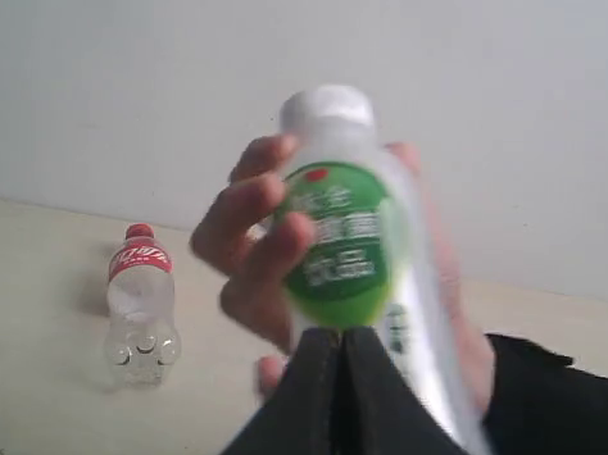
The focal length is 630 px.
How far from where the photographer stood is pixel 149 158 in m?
0.82

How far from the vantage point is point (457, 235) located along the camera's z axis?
76.5cm

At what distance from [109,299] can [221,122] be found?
0.838ft

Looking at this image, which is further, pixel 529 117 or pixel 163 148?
pixel 163 148

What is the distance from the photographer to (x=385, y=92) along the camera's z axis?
0.71m

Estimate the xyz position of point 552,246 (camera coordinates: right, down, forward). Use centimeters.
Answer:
(29.5, 2.3, 74.3)

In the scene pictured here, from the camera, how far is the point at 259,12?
698 mm

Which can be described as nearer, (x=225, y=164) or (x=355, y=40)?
(x=355, y=40)

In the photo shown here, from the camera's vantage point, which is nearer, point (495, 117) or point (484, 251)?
point (495, 117)

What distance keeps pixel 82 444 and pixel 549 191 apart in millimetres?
537

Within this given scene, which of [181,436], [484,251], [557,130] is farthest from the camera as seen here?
[484,251]

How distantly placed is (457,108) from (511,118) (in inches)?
2.35

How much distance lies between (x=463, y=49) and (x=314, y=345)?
2.029 feet

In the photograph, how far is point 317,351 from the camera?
0.343 feet

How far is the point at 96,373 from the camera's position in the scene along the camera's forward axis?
1.901 ft

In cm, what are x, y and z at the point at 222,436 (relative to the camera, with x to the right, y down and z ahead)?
(-6.4, 16.6, 51.9)

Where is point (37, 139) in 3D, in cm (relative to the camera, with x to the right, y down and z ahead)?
(-34.5, -11.6, 84.2)

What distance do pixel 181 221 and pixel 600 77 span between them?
0.54 meters

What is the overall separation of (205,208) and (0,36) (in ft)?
1.05

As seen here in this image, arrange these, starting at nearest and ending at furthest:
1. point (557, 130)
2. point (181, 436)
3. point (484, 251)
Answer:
point (181, 436) < point (557, 130) < point (484, 251)

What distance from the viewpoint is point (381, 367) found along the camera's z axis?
0.10 metres

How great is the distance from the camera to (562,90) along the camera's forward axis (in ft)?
2.16

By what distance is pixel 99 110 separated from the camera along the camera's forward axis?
80.3 centimetres
